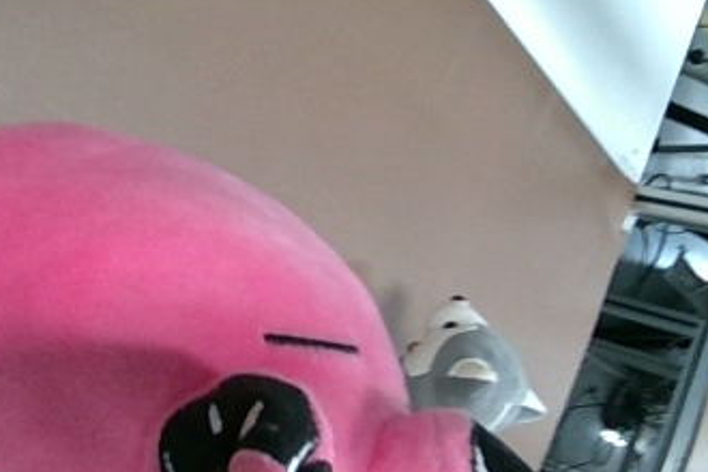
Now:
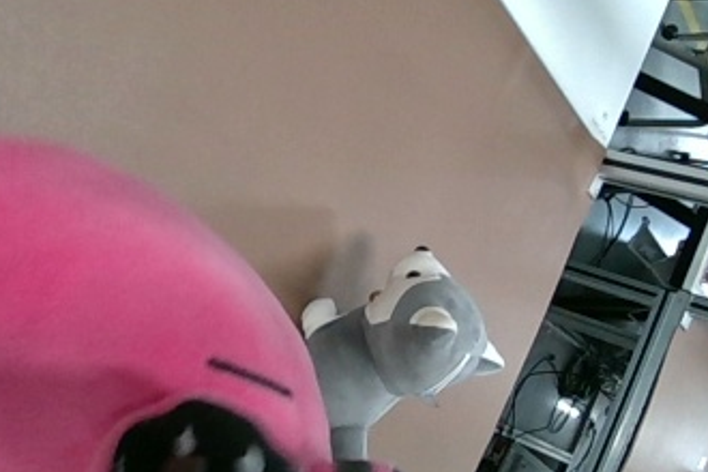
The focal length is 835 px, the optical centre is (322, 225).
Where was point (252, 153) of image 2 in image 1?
hidden
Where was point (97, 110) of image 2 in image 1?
hidden
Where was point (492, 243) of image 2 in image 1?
[527, 286]
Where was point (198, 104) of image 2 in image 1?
[233, 170]
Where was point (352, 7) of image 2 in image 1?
[379, 66]
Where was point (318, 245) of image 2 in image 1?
hidden
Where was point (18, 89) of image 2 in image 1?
hidden
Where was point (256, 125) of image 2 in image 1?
[289, 186]
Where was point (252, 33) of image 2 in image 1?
[282, 98]
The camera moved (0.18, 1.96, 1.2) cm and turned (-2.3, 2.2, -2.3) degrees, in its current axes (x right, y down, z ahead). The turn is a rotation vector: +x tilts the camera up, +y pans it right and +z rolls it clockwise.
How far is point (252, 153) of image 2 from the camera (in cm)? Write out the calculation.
In image 1: hidden, so can't triangulate
Depth ≈ 67.5 cm
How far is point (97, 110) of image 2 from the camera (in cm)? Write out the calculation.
In image 1: hidden, so can't triangulate
Depth ≈ 56.1 cm
